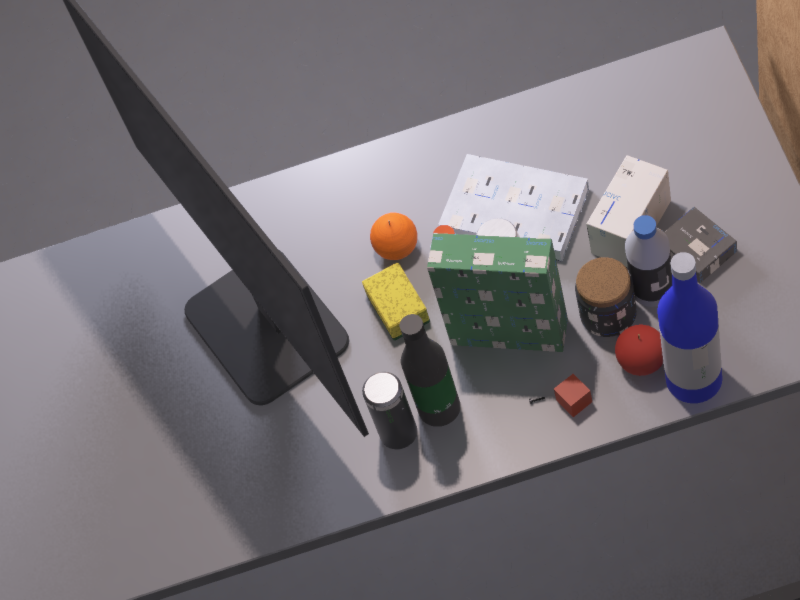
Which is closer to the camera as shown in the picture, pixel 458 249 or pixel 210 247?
pixel 458 249

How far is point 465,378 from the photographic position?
2.717m

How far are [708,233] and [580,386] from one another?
0.296 meters

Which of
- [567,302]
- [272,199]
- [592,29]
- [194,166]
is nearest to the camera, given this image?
[194,166]

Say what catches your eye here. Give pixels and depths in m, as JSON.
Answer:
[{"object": "block", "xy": [573, 395], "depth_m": 2.636}, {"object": "sponge", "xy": [394, 298], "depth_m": 2.758}]

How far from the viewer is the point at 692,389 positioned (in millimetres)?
2602

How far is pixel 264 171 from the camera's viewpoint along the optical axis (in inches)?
150.80

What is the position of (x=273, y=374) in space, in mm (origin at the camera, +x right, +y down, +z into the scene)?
(-178, 105, 2762)

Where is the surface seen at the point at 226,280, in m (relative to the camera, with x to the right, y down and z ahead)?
(-0.253, -0.028, 2.857)

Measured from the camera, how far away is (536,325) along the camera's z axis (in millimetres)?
2657

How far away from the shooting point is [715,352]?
2548 mm

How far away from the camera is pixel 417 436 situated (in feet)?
8.804

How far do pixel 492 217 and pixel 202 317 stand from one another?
17.43 inches

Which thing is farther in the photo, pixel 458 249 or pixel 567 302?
pixel 567 302

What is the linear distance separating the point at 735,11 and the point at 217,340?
150.8cm

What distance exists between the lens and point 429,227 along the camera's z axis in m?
2.855

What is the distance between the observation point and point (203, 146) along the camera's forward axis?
12.755ft

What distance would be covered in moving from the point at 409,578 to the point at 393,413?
2.684 ft
